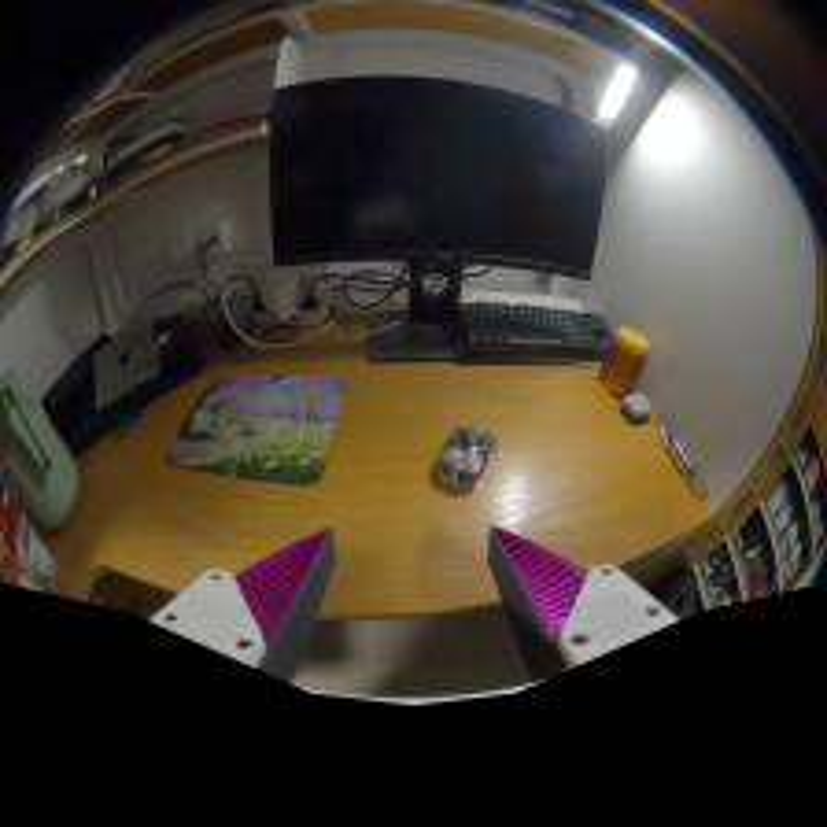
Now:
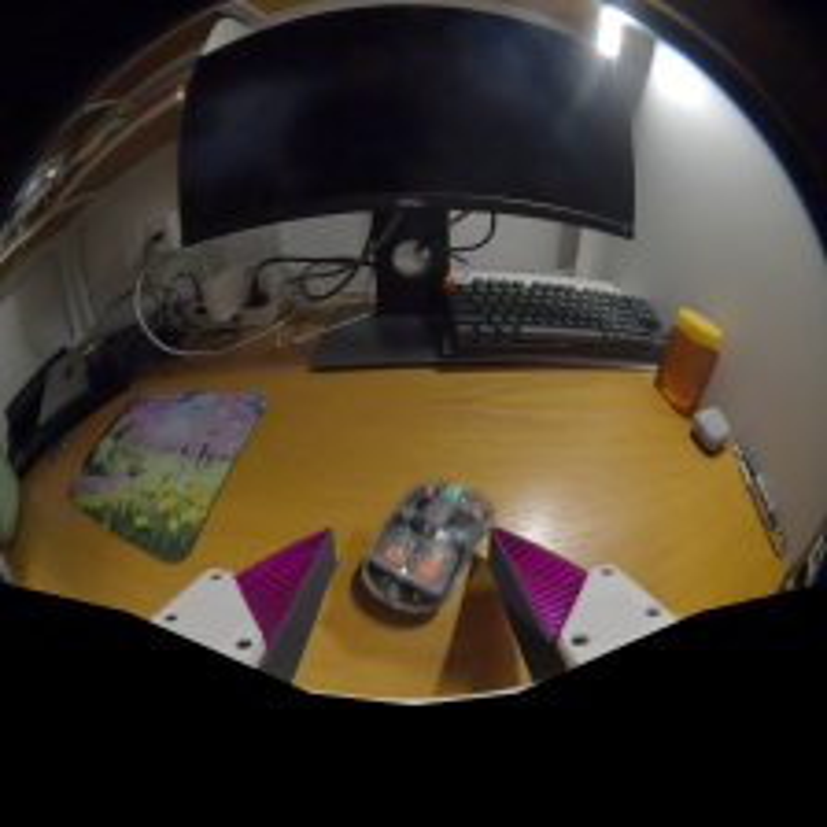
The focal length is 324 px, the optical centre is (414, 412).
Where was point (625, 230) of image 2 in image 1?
[584, 275]
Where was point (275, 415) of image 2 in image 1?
[355, 391]
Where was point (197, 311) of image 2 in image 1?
[253, 309]
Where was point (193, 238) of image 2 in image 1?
[288, 260]
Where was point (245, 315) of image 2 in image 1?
[301, 316]
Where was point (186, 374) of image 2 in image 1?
[263, 361]
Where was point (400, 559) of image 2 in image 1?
[457, 458]
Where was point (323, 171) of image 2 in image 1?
[390, 230]
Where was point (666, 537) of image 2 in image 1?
[595, 464]
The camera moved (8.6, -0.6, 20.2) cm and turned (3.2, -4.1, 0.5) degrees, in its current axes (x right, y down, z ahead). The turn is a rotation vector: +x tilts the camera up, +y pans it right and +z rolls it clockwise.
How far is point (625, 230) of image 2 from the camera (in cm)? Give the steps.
Same point in image 1: (584, 275)
Lens distortion: too large to triangulate
Depth ≈ 28.7 cm
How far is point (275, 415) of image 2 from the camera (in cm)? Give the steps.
Same point in image 1: (355, 391)
Lens distortion: too large to triangulate
Depth ≈ 30.9 cm
